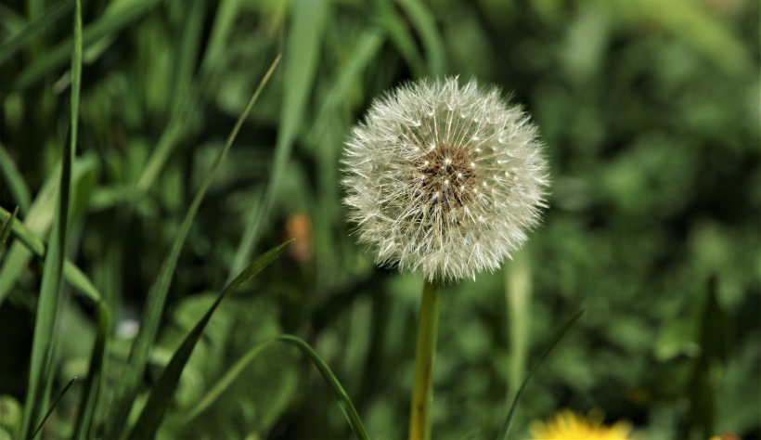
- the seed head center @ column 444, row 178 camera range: 173 millimeters
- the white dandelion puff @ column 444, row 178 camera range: 173 millimeters
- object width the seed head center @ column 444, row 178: 14 millimeters
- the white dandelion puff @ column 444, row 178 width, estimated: 44 millimeters
